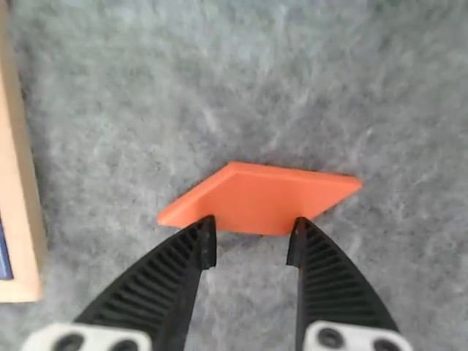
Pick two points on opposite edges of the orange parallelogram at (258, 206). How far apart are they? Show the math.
Real size: about 2.7 cm
Opposite edges: (256, 233), (263, 165)
Size in the image = sqrt((263 - 256)^2 + (233 - 165)^2) = 68 px
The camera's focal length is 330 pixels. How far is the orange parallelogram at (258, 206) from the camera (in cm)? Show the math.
Depth = focal length * real size / size in the image = 330 * 2.7 / 68 = 13.1 cm
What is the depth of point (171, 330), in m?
0.082
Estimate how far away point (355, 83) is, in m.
0.118
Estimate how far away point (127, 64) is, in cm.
11.6
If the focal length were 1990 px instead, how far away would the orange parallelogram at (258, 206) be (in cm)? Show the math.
Depth = focal length * real size / size in the image = 1990 * 2.7 / 68 = 79.0 cm
